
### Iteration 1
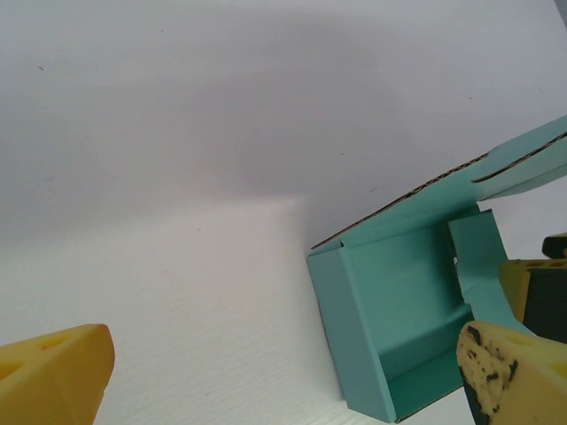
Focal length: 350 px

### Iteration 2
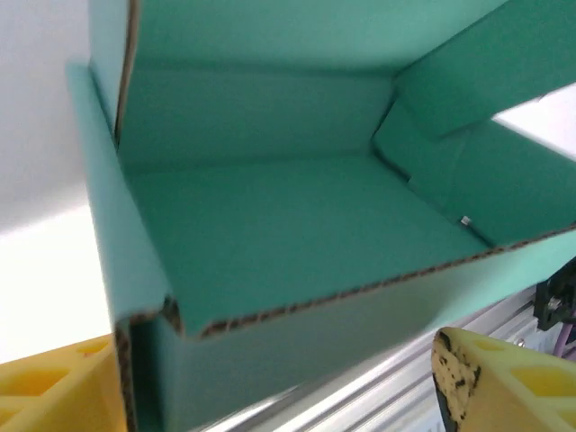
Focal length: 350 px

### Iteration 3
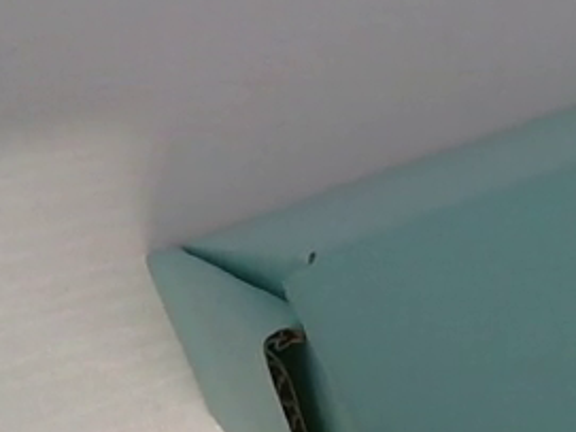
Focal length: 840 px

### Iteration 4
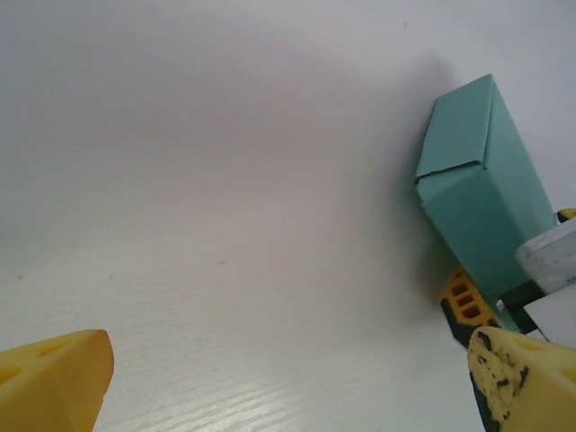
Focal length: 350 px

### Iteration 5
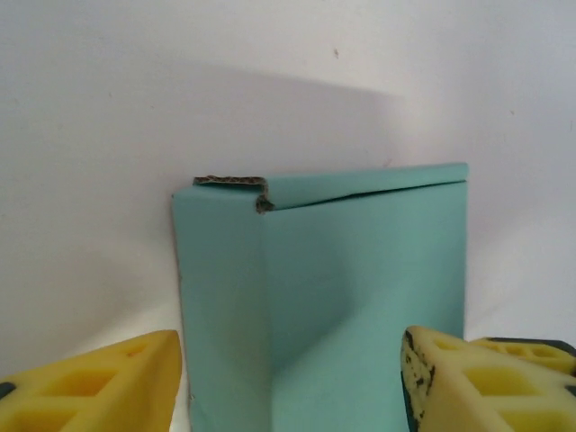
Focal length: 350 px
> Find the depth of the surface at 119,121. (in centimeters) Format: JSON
{"value_cm": 9.8}
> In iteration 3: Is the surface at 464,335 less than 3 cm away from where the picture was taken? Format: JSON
{"value": false}
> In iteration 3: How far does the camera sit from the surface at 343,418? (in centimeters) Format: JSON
{"value_cm": 7.0}
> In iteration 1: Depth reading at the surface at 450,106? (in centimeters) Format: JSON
{"value_cm": 36.1}
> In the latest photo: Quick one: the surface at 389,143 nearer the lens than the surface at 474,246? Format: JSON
{"value": true}
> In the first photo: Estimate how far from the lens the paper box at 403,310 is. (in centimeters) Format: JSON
{"value_cm": 26.6}
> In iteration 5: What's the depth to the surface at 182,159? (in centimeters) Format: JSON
{"value_cm": 11.0}
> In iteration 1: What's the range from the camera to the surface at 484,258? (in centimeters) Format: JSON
{"value_cm": 26.0}
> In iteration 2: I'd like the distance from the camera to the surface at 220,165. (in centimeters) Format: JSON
{"value_cm": 15.1}
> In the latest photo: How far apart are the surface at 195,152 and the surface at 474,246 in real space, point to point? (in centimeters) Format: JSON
{"value_cm": 21.2}
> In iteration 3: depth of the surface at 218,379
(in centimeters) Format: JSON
{"value_cm": 14.0}
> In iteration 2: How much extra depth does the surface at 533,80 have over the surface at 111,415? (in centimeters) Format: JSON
{"value_cm": 5.0}
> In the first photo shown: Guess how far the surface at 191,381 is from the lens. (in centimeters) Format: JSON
{"value_cm": 19.1}
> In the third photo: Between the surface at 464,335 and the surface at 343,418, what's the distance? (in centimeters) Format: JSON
{"value_cm": 1.3}
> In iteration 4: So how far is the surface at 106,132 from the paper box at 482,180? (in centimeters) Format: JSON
{"value_cm": 19.3}
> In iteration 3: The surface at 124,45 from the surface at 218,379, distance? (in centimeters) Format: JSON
{"value_cm": 7.1}
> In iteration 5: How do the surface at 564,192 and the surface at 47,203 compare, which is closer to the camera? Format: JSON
{"value": "surface at 47,203"}
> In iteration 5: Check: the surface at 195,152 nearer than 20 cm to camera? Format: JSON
{"value": true}
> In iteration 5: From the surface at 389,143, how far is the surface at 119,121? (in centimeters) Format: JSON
{"value_cm": 12.5}
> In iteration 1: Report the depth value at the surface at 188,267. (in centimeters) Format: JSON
{"value_cm": 20.5}
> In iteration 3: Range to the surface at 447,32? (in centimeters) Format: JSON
{"value_cm": 19.1}
